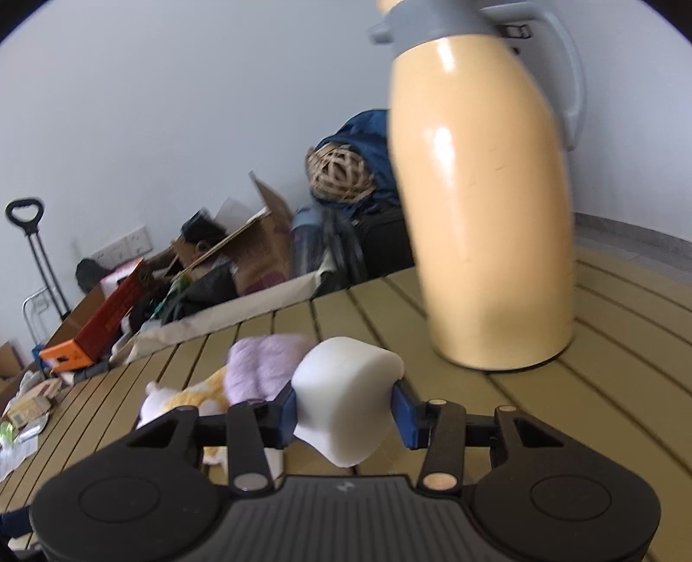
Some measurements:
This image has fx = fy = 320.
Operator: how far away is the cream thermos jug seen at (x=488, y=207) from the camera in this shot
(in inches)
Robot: I'd say 7.2 inches.
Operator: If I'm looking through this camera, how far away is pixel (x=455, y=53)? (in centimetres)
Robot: It's 15.3 centimetres away.
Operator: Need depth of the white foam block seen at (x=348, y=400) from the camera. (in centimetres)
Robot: It's roughly 11.9 centimetres from the lens.
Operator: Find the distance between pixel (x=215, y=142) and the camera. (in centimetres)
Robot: Depth: 87.1 centimetres.
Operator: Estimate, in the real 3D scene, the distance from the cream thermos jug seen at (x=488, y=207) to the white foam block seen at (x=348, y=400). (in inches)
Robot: That's roughly 5.8 inches.
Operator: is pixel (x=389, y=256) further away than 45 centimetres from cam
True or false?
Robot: true
